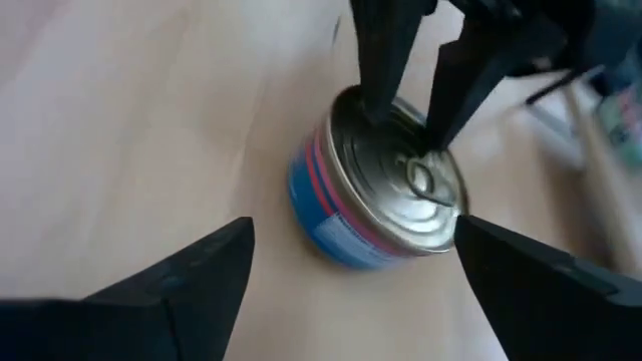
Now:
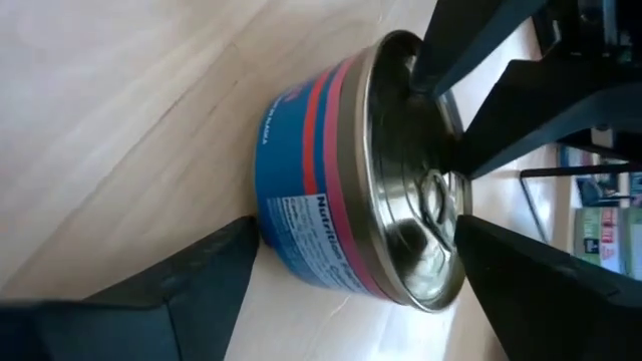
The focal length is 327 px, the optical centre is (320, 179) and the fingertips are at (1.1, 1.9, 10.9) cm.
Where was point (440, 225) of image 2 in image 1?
[433, 193]
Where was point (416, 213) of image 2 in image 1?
[409, 194]
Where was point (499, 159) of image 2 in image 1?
[455, 126]
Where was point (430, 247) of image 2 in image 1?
[431, 210]
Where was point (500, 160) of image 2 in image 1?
[457, 126]
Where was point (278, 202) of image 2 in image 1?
[318, 228]
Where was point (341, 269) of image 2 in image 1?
[374, 251]
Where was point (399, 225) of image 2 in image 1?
[398, 209]
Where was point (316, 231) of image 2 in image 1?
[347, 235]
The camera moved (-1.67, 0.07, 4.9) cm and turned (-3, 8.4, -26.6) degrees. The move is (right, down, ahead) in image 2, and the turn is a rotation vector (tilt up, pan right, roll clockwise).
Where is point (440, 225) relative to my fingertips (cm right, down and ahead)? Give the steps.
Match in image 1: (433, 193)
Lens distortion: small
With the camera's turn undone = (433, 193) rotated by (3, -8.4, 26.6) degrees = (369, 213)
Parallax in x = 369 - 440 = -71 px
Pixels from centre = 369 - 320 = 49 px
Depth = (focal length * move right - pixels from centre * move ahead) / parallax = (327 * (-1.67) - 49 * 4.9) / (-71) = (-546.09 - 240.1) / (-71) = -786.19 / (-71) = 11.1 cm
Right of the camera = (x - centre x) * depth / focal length = (440 - 320) * 11.1 / 327 = 4.1 cm
Down from the camera = (y - centre y) * depth / focal length = (225 - 179) * 11.1 / 327 = 1.6 cm
From the fingertips = (right, down, depth) - fingertips = (4.1, 1.6, 11.1) - (1.1, 1.9, 10.9) = (3.0, -0.3, 0.2) cm
Between the fingers? maybe
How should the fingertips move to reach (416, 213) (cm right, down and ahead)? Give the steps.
Match in image 1: (409, 194)
Lens distortion: small
With the camera's turn undone = (409, 194) rotated by (3, -8.4, 26.6) degrees = (349, 204)
Parallax in x = 349 - 416 = -67 px
Pixels from centre = 349 - 320 = 29 px
Depth = (focal length * move right - pixels from centre * move ahead) / parallax = (327 * (-1.67) - 29 * 4.9) / (-67) = (-546.09 - 142.1) / (-67) = -688.19 / (-67) = 10.3 cm
Right of the camera = (x - centre x) * depth / focal length = (416 - 320) * 10.3 / 327 = 3.0 cm
Down from the camera = (y - centre y) * depth / focal length = (213 - 179) * 10.3 / 327 = 1.1 cm
From the fingertips = (right, down, depth) - fingertips = (3.0, 1.1, 10.3) - (1.1, 1.9, 10.9) = (1.9, -0.8, -0.6) cm
Between the fingers? yes
